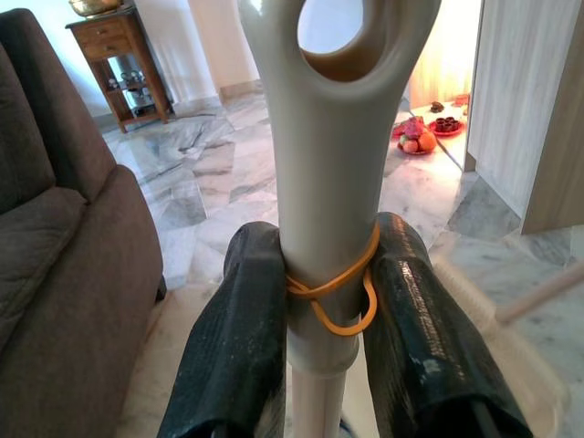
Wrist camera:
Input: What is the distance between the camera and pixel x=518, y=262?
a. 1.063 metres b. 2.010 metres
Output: a.
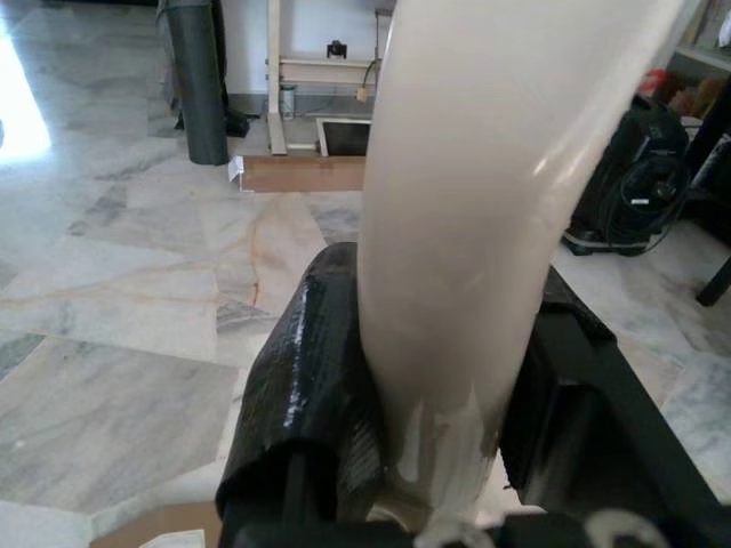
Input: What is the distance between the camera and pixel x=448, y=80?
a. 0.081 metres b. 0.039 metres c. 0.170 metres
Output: a.
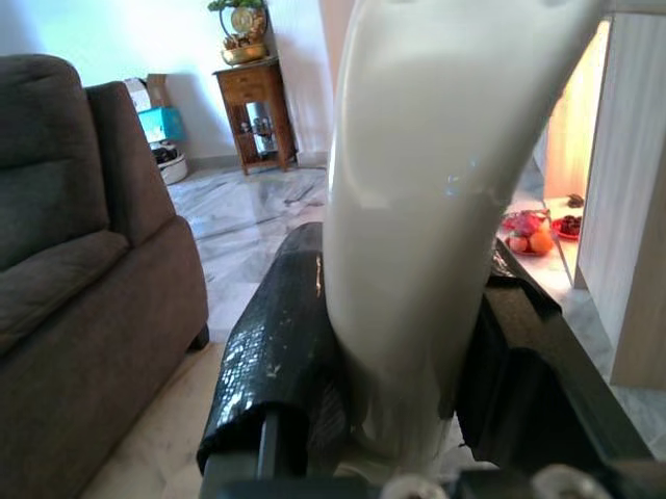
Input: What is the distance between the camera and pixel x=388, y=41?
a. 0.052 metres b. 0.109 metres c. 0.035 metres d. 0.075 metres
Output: d.
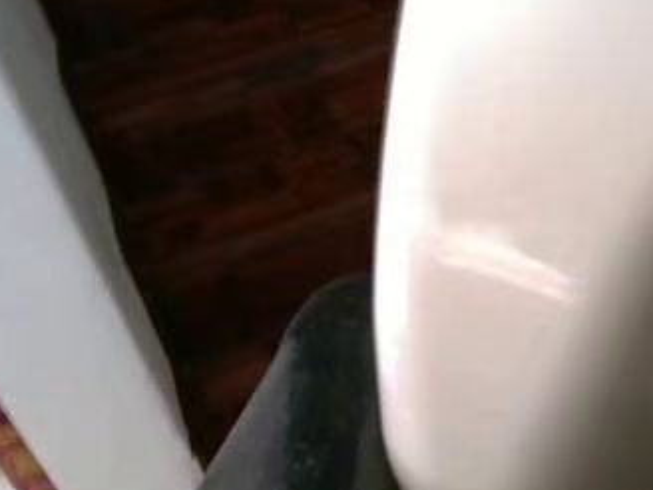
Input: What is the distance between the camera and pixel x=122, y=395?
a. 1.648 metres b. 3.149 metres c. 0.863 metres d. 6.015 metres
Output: c.
